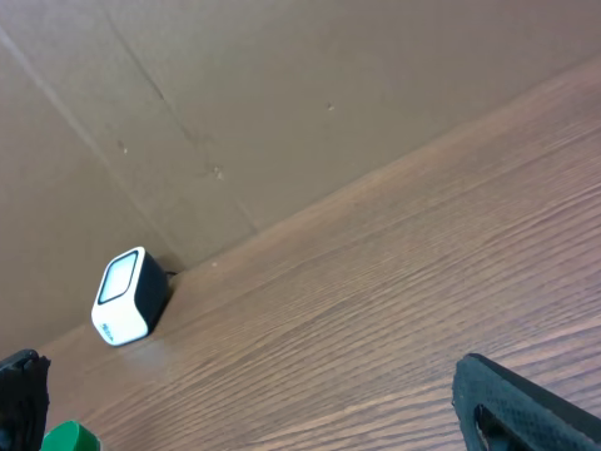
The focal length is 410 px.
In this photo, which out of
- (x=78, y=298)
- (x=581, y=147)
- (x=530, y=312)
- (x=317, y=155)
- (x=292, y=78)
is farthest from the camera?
(x=78, y=298)

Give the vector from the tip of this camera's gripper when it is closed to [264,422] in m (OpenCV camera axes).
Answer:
(-0.020, 0.128, 0.239)

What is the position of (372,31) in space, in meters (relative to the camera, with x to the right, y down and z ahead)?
(0.091, -0.248, 0.529)

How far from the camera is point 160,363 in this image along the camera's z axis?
487 millimetres

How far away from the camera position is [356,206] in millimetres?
560

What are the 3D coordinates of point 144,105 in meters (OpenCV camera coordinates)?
(-0.226, -0.174, 0.568)

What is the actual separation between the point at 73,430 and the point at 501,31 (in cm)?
63.4

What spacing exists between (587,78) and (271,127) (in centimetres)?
39.2

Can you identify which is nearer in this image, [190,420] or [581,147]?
[190,420]

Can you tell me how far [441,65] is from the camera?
550mm

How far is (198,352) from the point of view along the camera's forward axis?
1.527 ft

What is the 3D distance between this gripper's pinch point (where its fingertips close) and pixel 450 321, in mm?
265

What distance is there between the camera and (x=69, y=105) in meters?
0.567

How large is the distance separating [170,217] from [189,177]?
8.2 cm

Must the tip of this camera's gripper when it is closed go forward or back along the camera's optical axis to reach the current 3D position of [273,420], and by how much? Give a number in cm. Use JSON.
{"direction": "forward", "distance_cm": 23.7}

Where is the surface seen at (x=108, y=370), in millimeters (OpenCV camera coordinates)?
(-269, 202, 542)

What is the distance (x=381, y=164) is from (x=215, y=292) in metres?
0.304

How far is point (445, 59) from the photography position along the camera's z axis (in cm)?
54.7

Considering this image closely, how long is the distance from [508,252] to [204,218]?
449 mm

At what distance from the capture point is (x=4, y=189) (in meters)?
0.631

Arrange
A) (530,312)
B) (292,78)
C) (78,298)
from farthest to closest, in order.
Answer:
(78,298) → (292,78) → (530,312)

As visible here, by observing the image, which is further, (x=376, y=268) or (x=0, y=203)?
(x=0, y=203)

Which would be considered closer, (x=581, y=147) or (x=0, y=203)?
(x=581, y=147)

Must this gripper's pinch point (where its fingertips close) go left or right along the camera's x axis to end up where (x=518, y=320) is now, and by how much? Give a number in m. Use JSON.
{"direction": "right", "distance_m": 0.160}

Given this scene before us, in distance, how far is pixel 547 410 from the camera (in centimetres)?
7.1

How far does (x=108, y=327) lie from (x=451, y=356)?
47.3 centimetres

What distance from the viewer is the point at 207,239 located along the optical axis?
674mm
